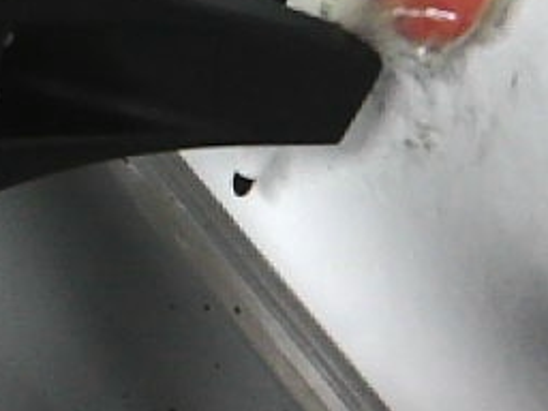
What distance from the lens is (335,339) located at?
236mm

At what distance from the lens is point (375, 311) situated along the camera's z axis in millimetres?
225

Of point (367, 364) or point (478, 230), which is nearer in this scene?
point (478, 230)

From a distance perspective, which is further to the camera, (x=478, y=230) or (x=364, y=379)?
(x=364, y=379)

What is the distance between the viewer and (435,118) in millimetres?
201

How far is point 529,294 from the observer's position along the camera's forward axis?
0.195 metres

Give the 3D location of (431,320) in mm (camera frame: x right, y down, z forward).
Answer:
(33, 24, 214)

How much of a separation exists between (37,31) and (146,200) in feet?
0.347

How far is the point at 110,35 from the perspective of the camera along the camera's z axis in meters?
0.169

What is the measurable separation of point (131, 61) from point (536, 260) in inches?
3.20

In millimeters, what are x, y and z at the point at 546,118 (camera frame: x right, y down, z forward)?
(48, -15, 184)

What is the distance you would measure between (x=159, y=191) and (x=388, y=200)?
7.1 centimetres

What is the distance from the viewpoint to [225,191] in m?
0.250

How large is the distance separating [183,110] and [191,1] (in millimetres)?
23

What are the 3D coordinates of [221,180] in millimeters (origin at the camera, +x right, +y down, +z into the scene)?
(-12, -6, 250)

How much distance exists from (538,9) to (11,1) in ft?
0.285

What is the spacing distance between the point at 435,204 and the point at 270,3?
0.054 metres

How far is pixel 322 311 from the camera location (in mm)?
237

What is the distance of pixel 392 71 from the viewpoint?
20.6 cm

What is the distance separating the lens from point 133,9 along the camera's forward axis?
6.38 inches
